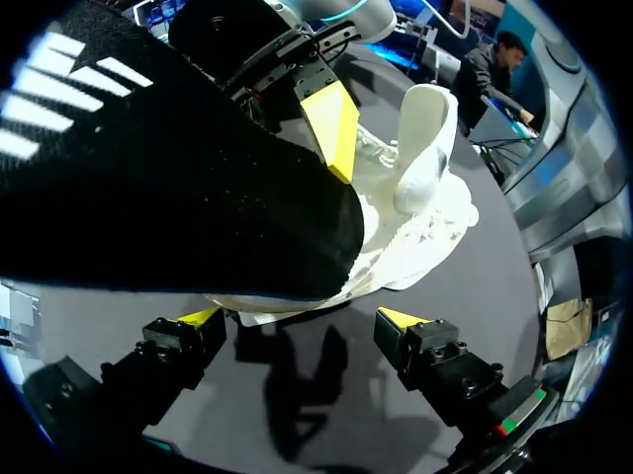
Q1. between the spot at x=255, y=105 and the spot at x=353, y=60 which is further from camera
A1. spot at x=353, y=60

Q2. How far is the spot at x=212, y=369 from where the picture was taken? In inches, please. Number only.
A2. 6.0

Q3. What's the camera depth reading for the spot at x=485, y=243? In inches, please. Number only.
A3. 8.9

Q4. How far is the spot at x=145, y=298 from where the picture was taken? In inches, please. Number only.
A4. 6.7

Q5. I'd like to know the distance between the spot at x=212, y=369 and the spot at x=233, y=351. In inches, please. Number only.
A5. 1.3

